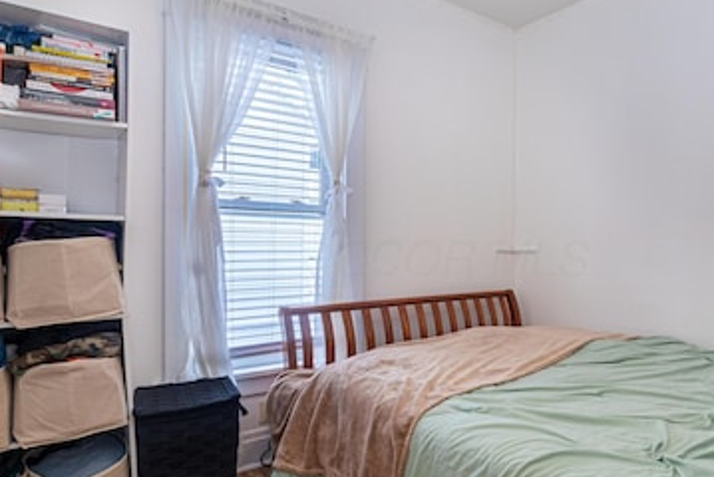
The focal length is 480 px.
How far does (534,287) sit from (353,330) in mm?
1413

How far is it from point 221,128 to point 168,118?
0.21 m

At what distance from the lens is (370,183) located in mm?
2896

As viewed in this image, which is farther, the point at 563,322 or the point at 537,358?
the point at 563,322

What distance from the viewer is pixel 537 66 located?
324 centimetres

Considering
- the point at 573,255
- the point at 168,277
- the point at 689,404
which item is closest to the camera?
the point at 689,404

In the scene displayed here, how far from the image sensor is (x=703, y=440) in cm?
115

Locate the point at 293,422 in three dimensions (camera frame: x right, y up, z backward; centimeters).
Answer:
(-23, -78, -210)

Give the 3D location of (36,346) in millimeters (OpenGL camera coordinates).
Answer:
(-1066, -387, -1965)

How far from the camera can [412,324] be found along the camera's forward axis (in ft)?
9.31

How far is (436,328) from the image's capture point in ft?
9.55

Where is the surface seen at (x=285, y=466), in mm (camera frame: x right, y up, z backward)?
(-259, -939, -2057)

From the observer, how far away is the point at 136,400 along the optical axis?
2129 millimetres

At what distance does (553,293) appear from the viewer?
10.1 ft

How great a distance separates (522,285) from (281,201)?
5.88ft

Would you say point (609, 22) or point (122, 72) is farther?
point (609, 22)

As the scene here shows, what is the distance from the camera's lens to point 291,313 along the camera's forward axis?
2488mm

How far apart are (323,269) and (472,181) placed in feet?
4.03

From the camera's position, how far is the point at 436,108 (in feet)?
10.2

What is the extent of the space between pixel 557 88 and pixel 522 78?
37 cm

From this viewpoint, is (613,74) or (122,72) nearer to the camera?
(122,72)

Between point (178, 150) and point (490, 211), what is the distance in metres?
1.95

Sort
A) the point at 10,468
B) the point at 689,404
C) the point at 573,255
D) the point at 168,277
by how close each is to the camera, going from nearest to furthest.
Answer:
the point at 689,404 → the point at 10,468 → the point at 168,277 → the point at 573,255
